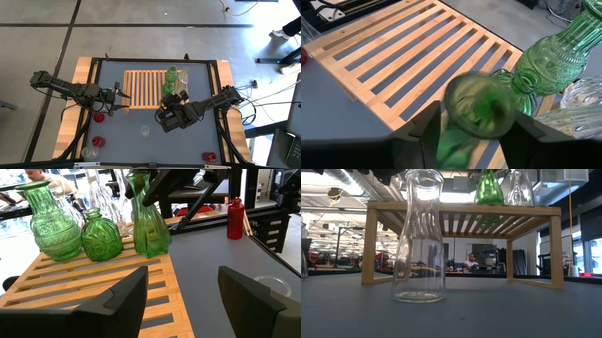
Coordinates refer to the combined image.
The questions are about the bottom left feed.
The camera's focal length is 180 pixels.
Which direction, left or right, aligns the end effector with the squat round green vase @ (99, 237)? I'm going with left.
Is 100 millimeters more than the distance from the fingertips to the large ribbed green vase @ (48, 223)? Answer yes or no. No
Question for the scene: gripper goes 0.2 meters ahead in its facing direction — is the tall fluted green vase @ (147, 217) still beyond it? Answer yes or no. No
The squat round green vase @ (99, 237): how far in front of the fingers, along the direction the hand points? It's 177 millimeters.
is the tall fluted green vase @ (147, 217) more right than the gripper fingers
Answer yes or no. No
